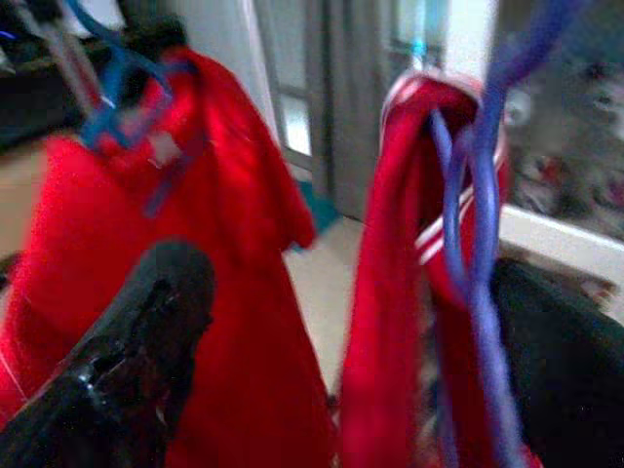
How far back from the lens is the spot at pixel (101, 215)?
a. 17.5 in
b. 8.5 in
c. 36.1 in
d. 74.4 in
b
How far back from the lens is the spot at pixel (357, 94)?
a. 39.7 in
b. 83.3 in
a
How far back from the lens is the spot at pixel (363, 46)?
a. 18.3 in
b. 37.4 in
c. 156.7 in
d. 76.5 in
b
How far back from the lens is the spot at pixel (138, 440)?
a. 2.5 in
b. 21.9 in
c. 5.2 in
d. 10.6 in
a
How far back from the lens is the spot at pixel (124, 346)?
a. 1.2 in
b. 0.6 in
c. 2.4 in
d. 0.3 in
c
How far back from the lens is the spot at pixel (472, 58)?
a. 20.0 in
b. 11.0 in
a
